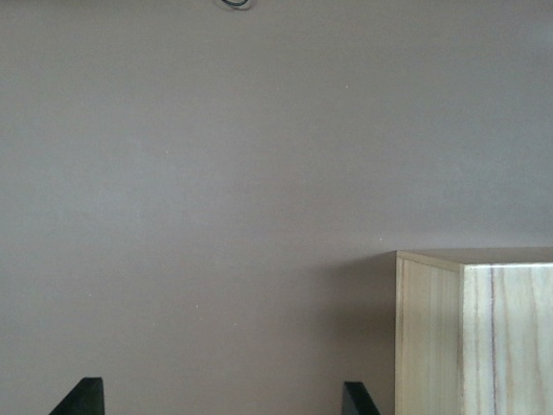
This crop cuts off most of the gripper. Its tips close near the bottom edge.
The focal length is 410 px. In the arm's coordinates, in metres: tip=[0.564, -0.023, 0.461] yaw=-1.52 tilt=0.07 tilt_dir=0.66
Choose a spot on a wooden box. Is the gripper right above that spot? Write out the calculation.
Wooden box: pixel (488, 318)
Where the gripper would land: (255, 283)
Offset right in the picture ≈ 0.245 m
Offset up in the picture ≈ -0.018 m
Picture right, in the arm's axes = (cos(yaw), sin(yaw)) = (cos(-1.52), sin(-1.52)) = (0.051, -0.999)
Picture up, in the arm's axes = (-sin(yaw), cos(yaw)) = (0.999, 0.051)
Move = offset right · picture right + offset up · picture up = 0.245 · (0.051, -0.999) + (-0.018) · (0.999, 0.051) = (-0.005, -0.246) m
Target = tip + move = (0.564, -0.023) + (-0.005, -0.246) = (0.559, -0.269) m
Length of the move = √((-0.005)² + (-0.246)²) = 0.246 m
Lined up (within 0.02 m)? 0.246 ≥ 0.02, so no
